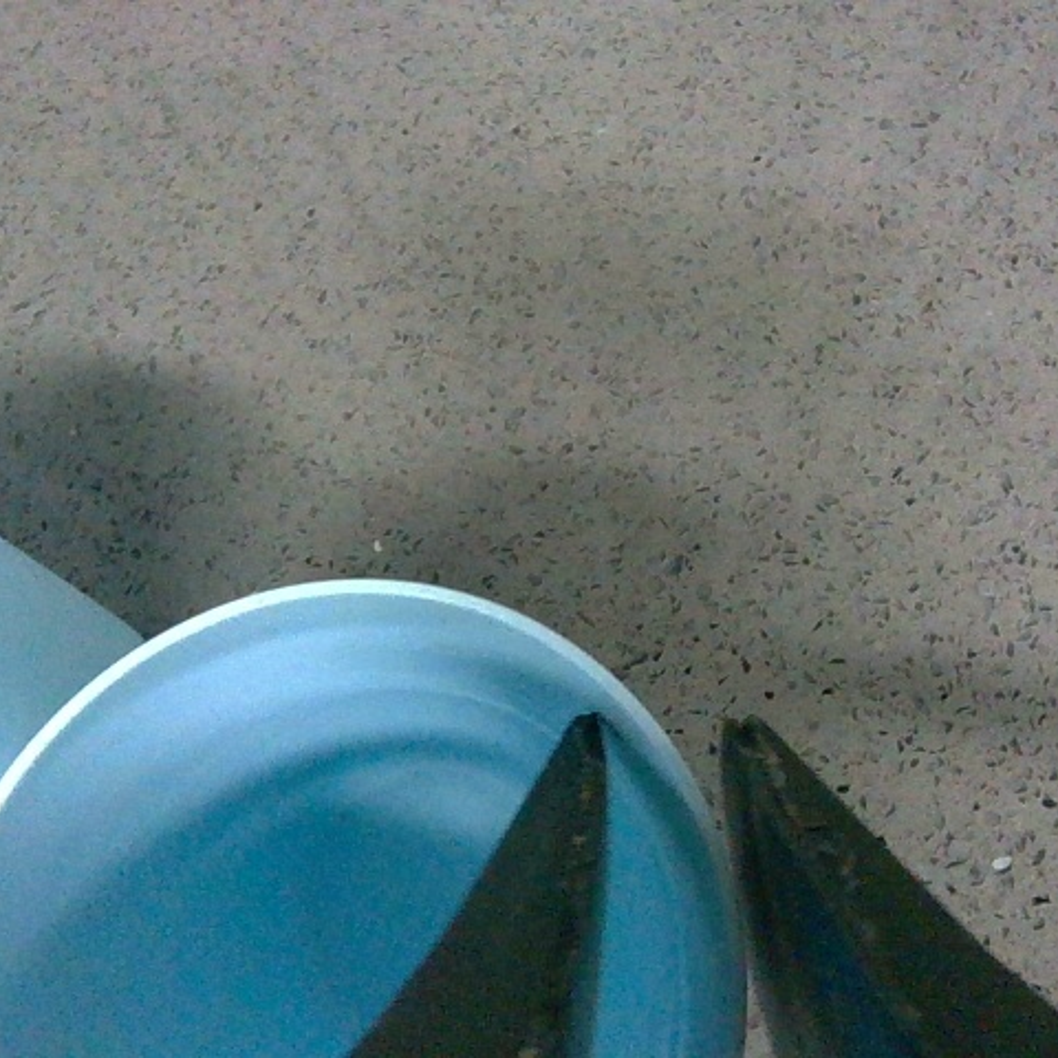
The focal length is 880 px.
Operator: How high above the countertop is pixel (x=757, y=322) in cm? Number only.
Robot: 0.0
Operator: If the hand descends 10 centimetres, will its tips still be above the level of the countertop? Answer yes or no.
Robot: no
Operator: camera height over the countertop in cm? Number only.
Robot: 17.8
